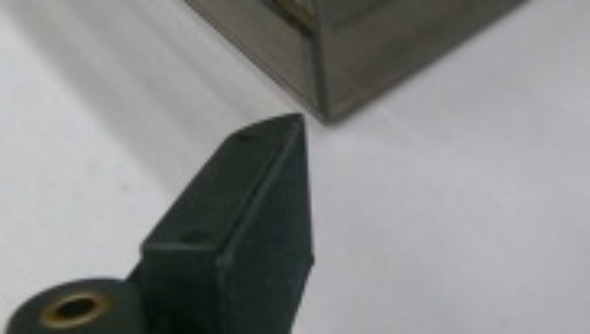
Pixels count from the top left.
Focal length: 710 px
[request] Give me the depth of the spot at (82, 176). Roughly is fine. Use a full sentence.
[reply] The distance from the camera to the spot at (82, 176) is 208 mm.
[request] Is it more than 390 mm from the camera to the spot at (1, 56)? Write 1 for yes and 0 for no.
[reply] 0
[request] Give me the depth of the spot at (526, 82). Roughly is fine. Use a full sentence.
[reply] The camera is separated from the spot at (526, 82) by 208 mm.
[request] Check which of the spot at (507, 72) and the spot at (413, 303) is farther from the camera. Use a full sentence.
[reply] Seen from the camera, of the spot at (507, 72) and the spot at (413, 303) the further one is the spot at (507, 72).
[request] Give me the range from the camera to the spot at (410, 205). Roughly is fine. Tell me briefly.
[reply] The spot at (410, 205) is at a depth of 187 mm.
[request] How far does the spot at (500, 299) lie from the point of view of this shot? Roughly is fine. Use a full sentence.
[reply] The distance from the camera to the spot at (500, 299) is 167 mm.
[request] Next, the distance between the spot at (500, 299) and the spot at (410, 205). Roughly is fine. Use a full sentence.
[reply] The vector from the spot at (500, 299) to the spot at (410, 205) has a length of 35 mm.
